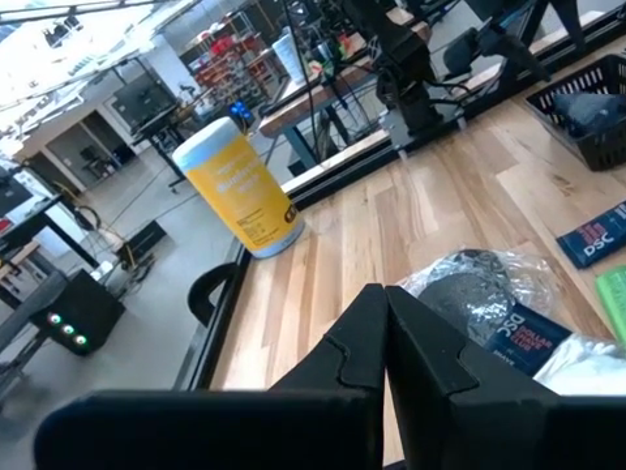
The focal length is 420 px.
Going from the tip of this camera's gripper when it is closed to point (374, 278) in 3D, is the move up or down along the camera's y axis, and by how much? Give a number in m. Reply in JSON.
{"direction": "down", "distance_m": 0.032}

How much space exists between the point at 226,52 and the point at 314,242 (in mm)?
5204

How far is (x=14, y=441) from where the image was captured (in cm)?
299.6

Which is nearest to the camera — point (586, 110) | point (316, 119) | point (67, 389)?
point (586, 110)

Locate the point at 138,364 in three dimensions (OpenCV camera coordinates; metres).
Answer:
(-1.133, 0.852, 2.853)

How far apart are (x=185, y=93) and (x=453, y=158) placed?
210.12 inches

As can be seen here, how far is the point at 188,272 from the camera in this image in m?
3.696

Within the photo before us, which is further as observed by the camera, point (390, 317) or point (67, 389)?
point (67, 389)

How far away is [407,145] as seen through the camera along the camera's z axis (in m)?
0.709

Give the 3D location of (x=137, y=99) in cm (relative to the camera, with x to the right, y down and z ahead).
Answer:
(-210.6, -163.4, 529.7)

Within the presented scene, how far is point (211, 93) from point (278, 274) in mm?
5252

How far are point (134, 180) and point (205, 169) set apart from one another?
5363mm

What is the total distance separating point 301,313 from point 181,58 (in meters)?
5.443

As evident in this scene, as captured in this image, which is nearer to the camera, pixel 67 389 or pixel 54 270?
pixel 67 389

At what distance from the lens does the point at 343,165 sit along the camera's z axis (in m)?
0.803

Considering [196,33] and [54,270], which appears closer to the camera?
[54,270]

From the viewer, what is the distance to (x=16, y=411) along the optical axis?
3.375 m

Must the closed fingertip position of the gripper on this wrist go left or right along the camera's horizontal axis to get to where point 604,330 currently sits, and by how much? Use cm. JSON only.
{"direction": "right", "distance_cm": 19.0}

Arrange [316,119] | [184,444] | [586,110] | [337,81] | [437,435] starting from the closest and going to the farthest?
1. [184,444]
2. [437,435]
3. [586,110]
4. [337,81]
5. [316,119]

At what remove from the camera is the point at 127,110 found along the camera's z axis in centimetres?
529.7

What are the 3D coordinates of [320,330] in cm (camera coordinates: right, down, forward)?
(0.9, 10.9, 48.0)

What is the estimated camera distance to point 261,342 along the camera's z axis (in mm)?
530

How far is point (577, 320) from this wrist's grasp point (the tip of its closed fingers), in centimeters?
27.0

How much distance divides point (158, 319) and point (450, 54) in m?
3.208

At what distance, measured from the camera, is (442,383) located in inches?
2.35

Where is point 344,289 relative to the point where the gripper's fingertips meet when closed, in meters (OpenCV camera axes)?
(0.021, 0.046, 0.409)

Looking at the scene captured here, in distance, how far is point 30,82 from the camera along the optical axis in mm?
4823
